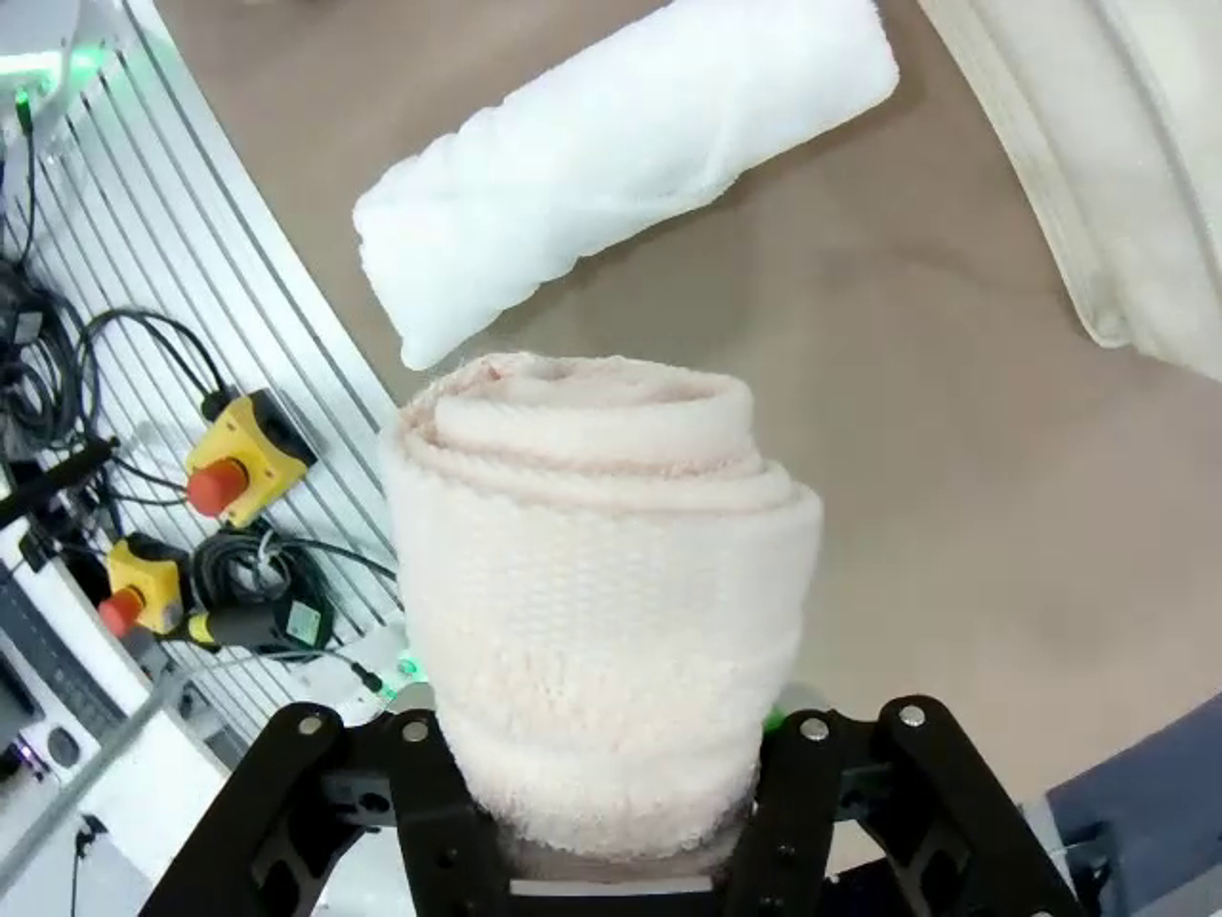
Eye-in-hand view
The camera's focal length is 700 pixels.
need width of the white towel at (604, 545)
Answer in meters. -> 0.058
